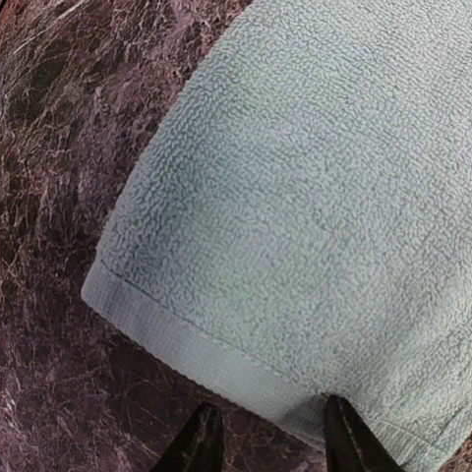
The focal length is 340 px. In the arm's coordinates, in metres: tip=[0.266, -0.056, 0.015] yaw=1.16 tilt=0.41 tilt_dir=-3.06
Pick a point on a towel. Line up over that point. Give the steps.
Towel: pixel (349, 216)
Where the gripper would land: (275, 412)
Offset right in the picture ≈ 0.021 m
Offset up in the picture ≈ 0.059 m
Picture right, in the arm's axes = (cos(yaw), sin(yaw)) = (cos(1.16), sin(1.16)) = (0.399, 0.917)
Picture up, in the arm's axes = (-sin(yaw), cos(yaw)) = (-0.917, 0.399)
Move = offset right * picture right + offset up * picture up = 0.021 * (0.399, 0.917) + 0.059 * (-0.917, 0.399) = (-0.046, 0.043) m
Goal = tip + move = (0.266, -0.056) + (-0.046, 0.043) = (0.220, -0.013) m
Length of the move = sqrt((-0.046)^2 + 0.043^2) = 0.063 m
Already lined up (within 0.02 m)? 0.063 >= 0.02, so no
